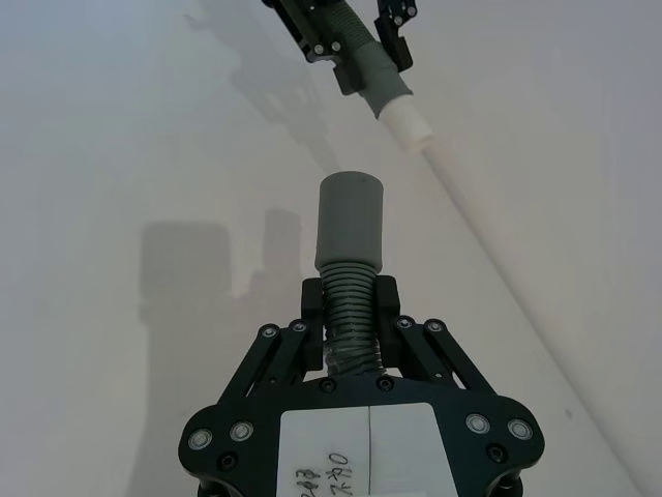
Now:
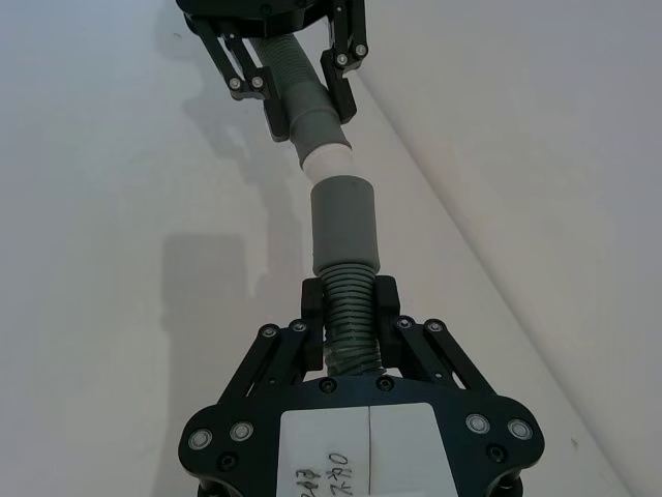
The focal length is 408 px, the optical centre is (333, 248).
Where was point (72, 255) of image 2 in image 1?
[94, 233]
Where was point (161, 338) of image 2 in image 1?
[183, 312]
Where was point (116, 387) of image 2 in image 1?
[143, 359]
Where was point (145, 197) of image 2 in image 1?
[160, 176]
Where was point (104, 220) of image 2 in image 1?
[122, 198]
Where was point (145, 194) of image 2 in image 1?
[160, 173]
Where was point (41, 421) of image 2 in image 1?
[76, 391]
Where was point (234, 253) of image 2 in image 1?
[248, 231]
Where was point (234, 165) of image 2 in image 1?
[243, 145]
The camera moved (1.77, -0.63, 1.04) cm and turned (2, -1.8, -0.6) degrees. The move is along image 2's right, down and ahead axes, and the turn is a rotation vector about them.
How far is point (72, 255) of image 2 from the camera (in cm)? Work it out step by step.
Match in image 1: (94, 233)
Lens distortion: small
Without the rotation = (94, 233) rotated by (-2, 1.8, 0.6) degrees = (111, 245)
Disparity in x = 111 - 72 = 39 px
Pixels from centre = 111 - 333 = -222 px
Depth = (focal length * move right - pixels from centre * move ahead) / disparity = (408 * 1.77 - (-222) * 1.04) / 39 = (722.16 - (-230.88)) / 39 = 953.04 / 39 = 24.4 cm
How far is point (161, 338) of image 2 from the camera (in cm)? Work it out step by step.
Match in image 1: (183, 312)
Lens distortion: small
Without the rotation = (183, 312) rotated by (-2, 1.8, 0.6) degrees = (196, 324)
Disparity in x = 196 - 161 = 35 px
Pixels from centre = 196 - 333 = -137 px
Depth = (focal length * move right - pixels from centre * move ahead) / disparity = (408 * 1.77 - (-137) * 1.04) / 35 = (722.16 - (-142.48)) / 35 = 864.64 / 35 = 24.7 cm
